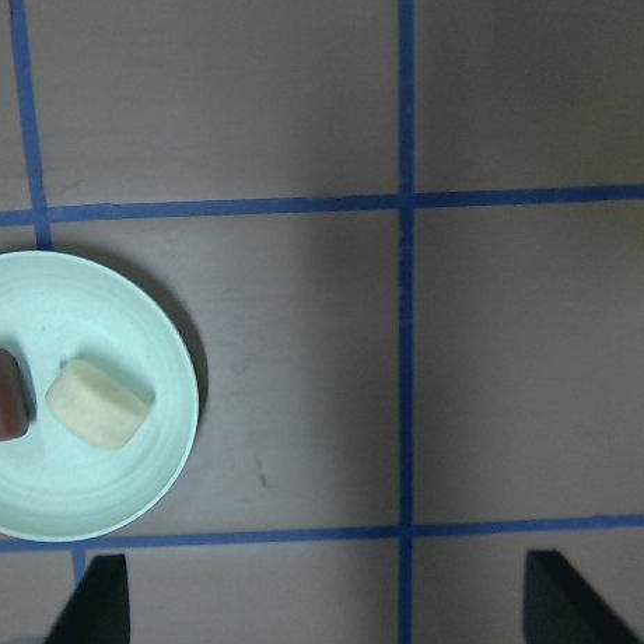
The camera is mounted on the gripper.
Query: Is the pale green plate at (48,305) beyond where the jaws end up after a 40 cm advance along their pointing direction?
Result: Nope
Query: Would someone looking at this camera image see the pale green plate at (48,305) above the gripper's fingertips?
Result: Yep
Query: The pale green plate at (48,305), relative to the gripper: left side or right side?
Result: Left
